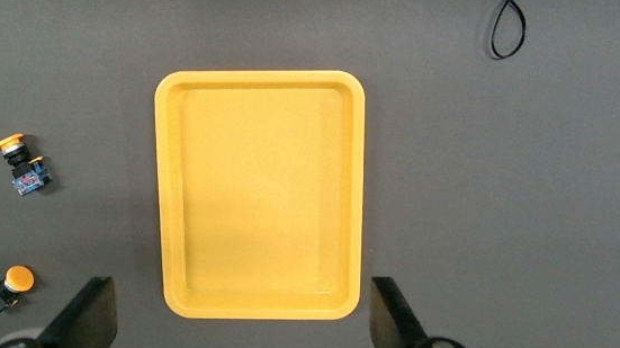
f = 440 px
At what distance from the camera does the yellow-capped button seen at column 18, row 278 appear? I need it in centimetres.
Depth: 60.5 cm.
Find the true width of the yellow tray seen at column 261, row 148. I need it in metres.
Somewhere near 0.265 m.
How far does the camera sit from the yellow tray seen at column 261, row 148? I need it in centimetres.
The yellow tray seen at column 261, row 148 sits about 58.6 cm away.
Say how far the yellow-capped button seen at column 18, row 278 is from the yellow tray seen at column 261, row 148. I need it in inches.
15.2 in
